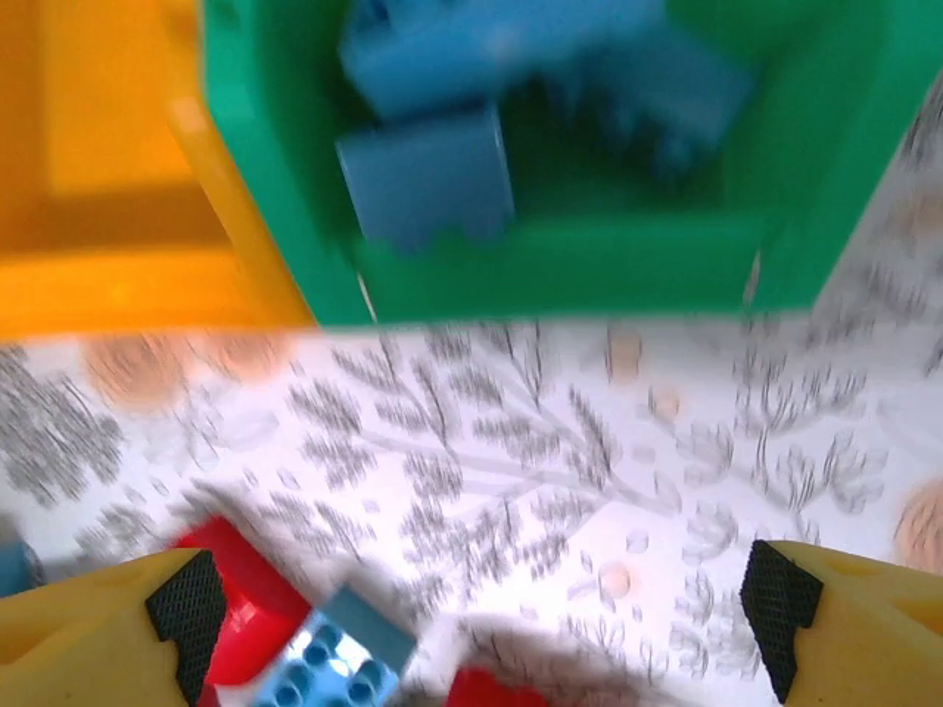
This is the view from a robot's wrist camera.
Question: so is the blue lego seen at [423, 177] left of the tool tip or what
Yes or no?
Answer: Yes

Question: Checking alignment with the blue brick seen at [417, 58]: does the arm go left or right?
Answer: Left

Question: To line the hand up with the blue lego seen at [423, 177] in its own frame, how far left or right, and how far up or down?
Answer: Left 1.1 cm / up 5.5 cm

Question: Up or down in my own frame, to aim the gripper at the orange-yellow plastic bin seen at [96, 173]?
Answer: Up

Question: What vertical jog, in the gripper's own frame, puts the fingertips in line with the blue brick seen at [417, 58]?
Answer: Up 7.7 cm

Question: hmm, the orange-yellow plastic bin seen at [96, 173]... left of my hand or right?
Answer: Left

